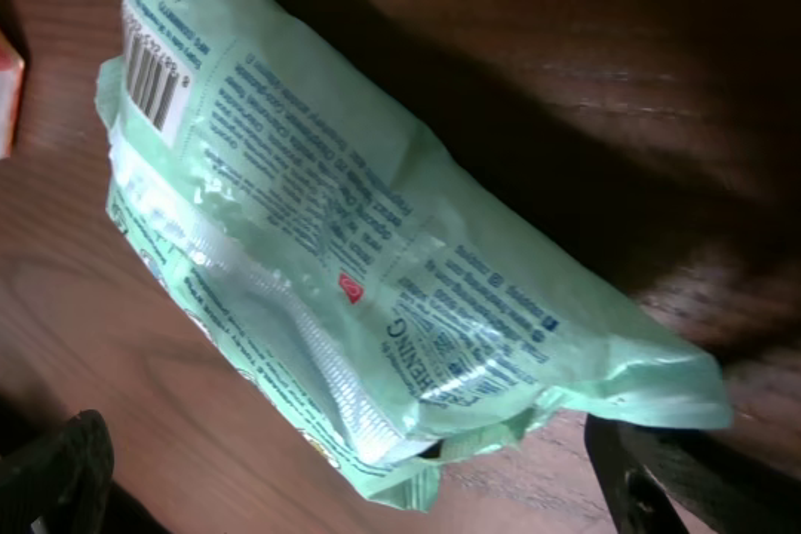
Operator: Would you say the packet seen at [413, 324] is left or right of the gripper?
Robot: right
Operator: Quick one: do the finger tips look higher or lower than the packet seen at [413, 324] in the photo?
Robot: lower
